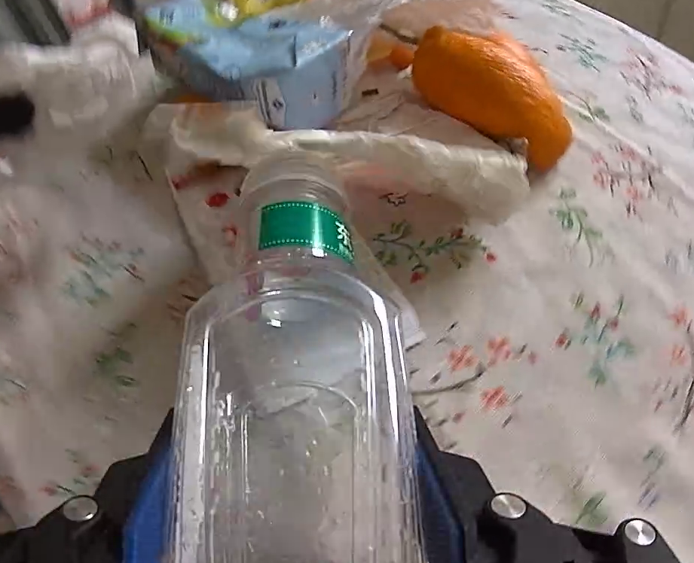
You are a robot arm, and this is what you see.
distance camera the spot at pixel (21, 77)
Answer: The depth is 12 centimetres.
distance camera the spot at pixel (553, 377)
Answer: The depth is 16 centimetres.
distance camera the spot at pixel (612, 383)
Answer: The depth is 16 centimetres.
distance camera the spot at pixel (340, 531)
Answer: The depth is 8 centimetres.
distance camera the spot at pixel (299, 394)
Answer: The depth is 9 centimetres.
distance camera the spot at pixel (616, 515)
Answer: The depth is 13 centimetres.
